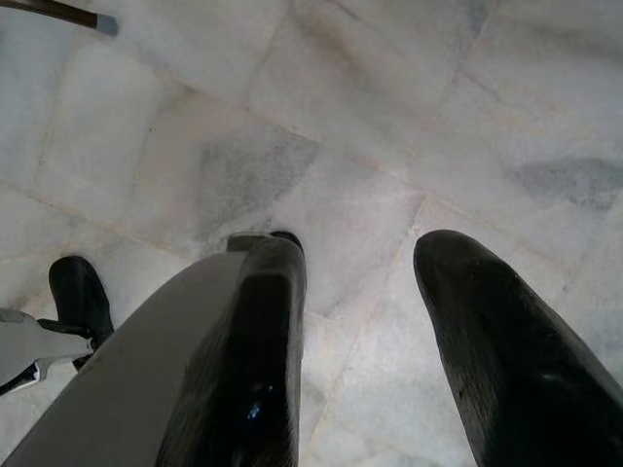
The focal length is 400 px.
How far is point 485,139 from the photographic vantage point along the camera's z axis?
62.1cm

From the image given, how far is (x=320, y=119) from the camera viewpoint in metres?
0.616

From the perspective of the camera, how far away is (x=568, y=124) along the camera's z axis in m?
0.625

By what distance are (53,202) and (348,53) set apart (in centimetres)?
52.0

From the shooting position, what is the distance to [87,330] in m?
0.590

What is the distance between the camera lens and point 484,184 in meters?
0.625

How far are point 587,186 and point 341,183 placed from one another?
399 millimetres

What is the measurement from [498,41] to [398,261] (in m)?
0.377

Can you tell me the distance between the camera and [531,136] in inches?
24.54

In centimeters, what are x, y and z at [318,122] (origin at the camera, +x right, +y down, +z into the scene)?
(1.1, -16.6, 61.6)

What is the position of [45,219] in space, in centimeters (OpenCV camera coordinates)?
(-42.3, -1.4, 62.3)

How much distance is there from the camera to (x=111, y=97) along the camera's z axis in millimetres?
612

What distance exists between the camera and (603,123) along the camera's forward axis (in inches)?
24.68

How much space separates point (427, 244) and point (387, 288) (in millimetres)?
554

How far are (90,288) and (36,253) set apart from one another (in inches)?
4.23

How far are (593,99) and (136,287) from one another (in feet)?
2.585

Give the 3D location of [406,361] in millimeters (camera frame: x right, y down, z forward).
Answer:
(154, 217, 639)

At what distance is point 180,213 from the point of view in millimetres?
625
